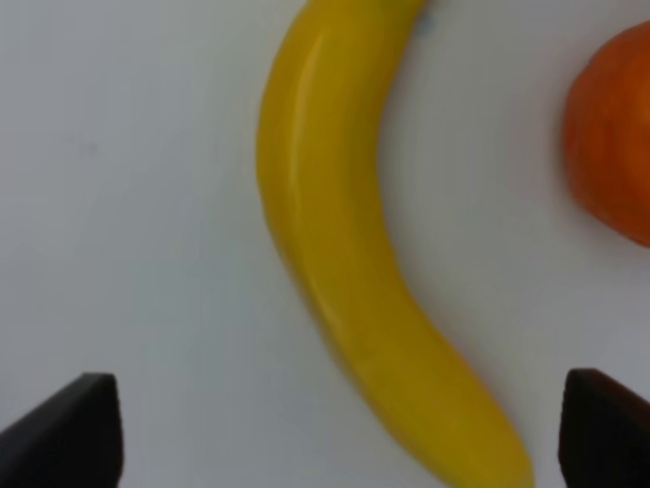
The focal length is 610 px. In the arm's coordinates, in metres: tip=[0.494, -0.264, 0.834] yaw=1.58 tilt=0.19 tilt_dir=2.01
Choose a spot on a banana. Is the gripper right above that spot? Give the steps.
Banana: at (337, 61)
Spot straight below the gripper: (300, 278)
Offset right in the image ≈ 0.014 m
Offset up in the image ≈ 0.063 m
Image right, in the arm's axes = (cos(yaw), sin(yaw)) = (cos(1.58), sin(1.58)) = (-0.009, 1.000)
Image up, in the arm's axes = (-sin(yaw), cos(yaw)) = (-1.000, -0.009)
Move = offset right × image right + offset up × image up = 0.014 × (-0.009, 1.000) + 0.063 × (-1.000, -0.009) = (-0.063, 0.013) m
Goal = tip + move = (0.494, -0.264) + (-0.063, 0.013) = (0.431, -0.251) m
Distance to move = √((-0.063)² + 0.013²) = 0.064 m
Lined up (within 0.02 m)? 0.064 ≥ 0.02, so no
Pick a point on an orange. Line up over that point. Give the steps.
Orange: at (605, 134)
Spot straight below the gripper: (300, 278)
Offset right in the image ≈ 0.089 m
Offset up in the image ≈ 0.041 m
Image right, in the arm's axes = (cos(yaw), sin(yaw)) = (cos(1.58), sin(1.58)) = (-0.009, 1.000)
Image up, in the arm's axes = (-sin(yaw), cos(yaw)) = (-1.000, -0.009)
Move = offset right × image right + offset up × image up = 0.089 × (-0.009, 1.000) + 0.041 × (-1.000, -0.009) = (-0.042, 0.089) m
Goal = tip + move = (0.494, -0.264) + (-0.042, 0.089) = (0.452, -0.175) m
Distance to move = √((-0.042)² + 0.089²) = 0.098 m
Lined up already (within 0.02 m)? 0.098 ≥ 0.02, so no
